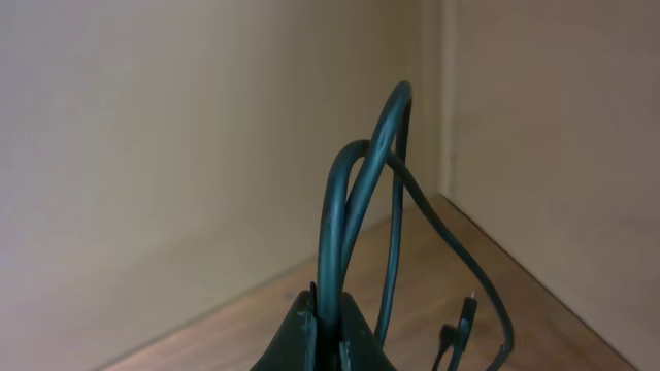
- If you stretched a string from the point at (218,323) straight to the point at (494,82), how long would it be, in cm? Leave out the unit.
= 57.6
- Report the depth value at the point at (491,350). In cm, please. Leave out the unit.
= 46.3
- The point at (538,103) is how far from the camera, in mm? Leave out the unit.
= 364
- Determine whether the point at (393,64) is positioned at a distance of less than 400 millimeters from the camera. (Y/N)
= N
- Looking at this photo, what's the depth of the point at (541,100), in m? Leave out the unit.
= 0.358
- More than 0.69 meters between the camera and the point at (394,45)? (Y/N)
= N
